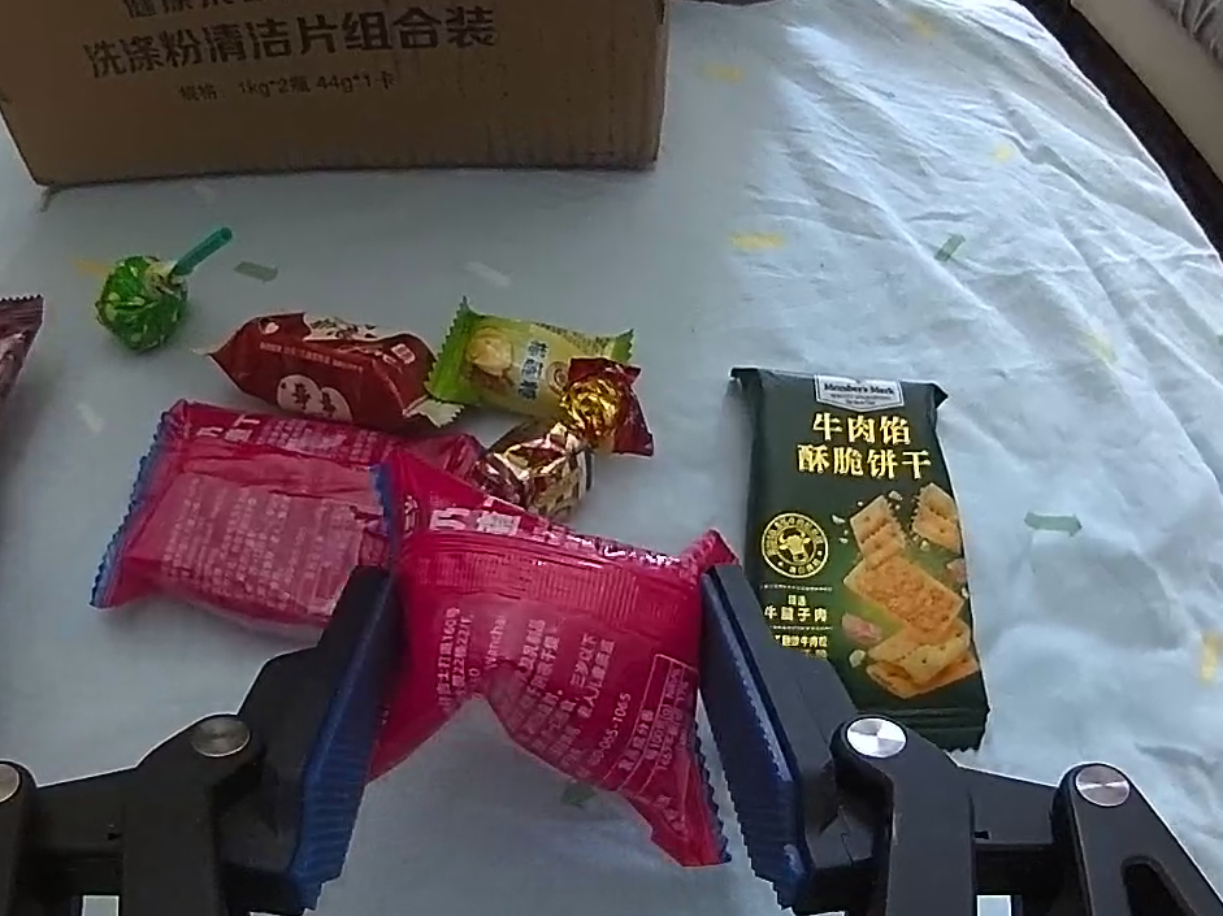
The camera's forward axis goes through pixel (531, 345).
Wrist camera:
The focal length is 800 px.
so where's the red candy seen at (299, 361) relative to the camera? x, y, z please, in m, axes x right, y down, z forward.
(-0.054, -0.002, 0.172)
